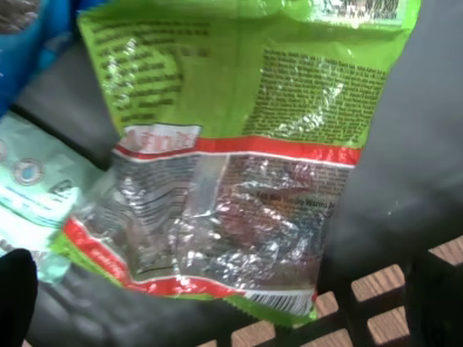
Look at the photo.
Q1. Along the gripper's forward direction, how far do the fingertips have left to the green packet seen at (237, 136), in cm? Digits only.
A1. 7.2

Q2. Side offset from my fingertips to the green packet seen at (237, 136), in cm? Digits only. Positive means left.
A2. -1.0

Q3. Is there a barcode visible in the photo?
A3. Yes, there is.

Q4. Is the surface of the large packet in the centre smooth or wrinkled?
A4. Wrinkled

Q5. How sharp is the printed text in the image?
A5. The printed text is blurry, and most of it is difficult to read.

